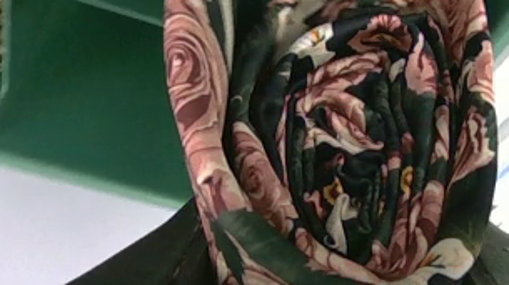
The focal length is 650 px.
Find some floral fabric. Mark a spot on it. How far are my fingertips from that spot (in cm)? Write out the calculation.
Where the fingertips would meet: at (334, 190), depth ≈ 14.9 cm
Floral fabric: at (334, 117), depth ≈ 11.7 cm
Ahead = object depth - fingertip depth = 11.7 - 14.9 = -3.2 cm
Right of the fingertips ≈ 0.0 cm
Down from the fingertips ≈ -1.7 cm
Distance = sqrt(ahead^2 + right^2 + down^2) = sqrt((-3.2)^2 + 0.0^2 + (-1.7)^2) = 3.6 cm
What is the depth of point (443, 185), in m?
0.10
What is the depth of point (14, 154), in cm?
20.8
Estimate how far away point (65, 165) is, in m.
0.21
